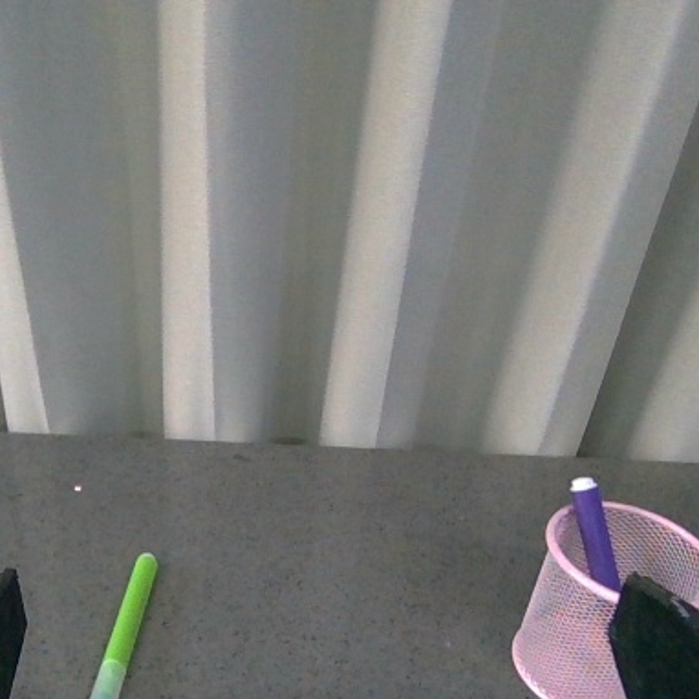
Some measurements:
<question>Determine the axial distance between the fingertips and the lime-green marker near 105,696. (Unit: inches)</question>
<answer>About 8.1 in along the axis.</answer>
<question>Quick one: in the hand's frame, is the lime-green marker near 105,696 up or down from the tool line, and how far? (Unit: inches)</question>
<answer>It's 10.0 in down in the gripper's frame.</answer>
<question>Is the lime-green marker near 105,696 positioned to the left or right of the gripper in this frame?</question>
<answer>Going by the photo, left.</answer>
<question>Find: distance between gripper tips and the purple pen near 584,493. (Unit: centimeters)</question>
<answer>About 36.7 cm.</answer>
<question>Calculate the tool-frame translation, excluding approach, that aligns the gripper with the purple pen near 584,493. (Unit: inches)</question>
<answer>Shift 7.4 in right and 6.3 in down.</answer>
